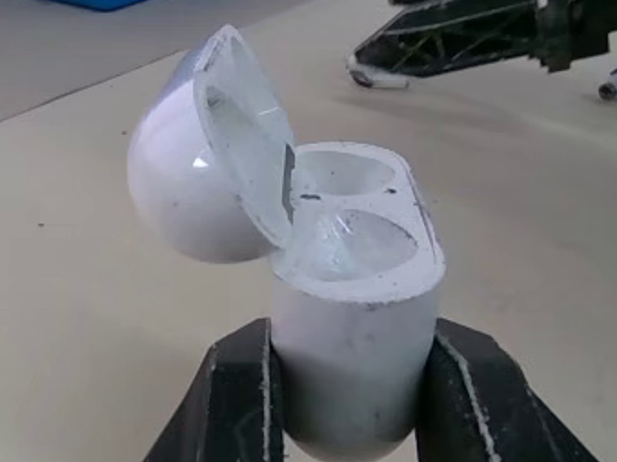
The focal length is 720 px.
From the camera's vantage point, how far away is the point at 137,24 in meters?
0.404

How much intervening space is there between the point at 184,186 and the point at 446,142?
23.1 cm

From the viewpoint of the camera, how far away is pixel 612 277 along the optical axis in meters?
0.215

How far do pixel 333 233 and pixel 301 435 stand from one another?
0.025 meters

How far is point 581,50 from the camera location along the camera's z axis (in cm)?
28.1

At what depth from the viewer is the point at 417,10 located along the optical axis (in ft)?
0.984

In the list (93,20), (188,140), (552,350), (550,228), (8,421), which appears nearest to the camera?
(188,140)

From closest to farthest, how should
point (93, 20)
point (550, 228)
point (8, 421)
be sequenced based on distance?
point (8, 421) < point (550, 228) < point (93, 20)

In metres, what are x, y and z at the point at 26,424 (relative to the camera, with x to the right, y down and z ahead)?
(-0.059, 0.041, 0.146)

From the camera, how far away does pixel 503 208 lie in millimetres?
247

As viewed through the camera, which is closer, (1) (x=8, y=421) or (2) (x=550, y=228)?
(1) (x=8, y=421)

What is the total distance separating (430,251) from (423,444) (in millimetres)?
23

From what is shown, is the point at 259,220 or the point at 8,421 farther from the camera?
the point at 8,421

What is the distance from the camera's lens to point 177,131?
71 millimetres

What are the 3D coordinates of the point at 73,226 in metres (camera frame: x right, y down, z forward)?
(-0.072, -0.001, 0.218)

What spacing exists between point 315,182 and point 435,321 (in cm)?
2.7

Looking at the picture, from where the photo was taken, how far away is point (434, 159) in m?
0.276

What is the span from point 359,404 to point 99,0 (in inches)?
15.24

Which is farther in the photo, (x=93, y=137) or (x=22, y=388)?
(x=93, y=137)

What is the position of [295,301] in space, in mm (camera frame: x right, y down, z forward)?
(-1, 7, 76)

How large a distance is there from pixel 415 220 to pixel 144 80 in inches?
10.53

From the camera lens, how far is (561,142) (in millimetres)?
299

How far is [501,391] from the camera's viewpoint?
0.073 meters
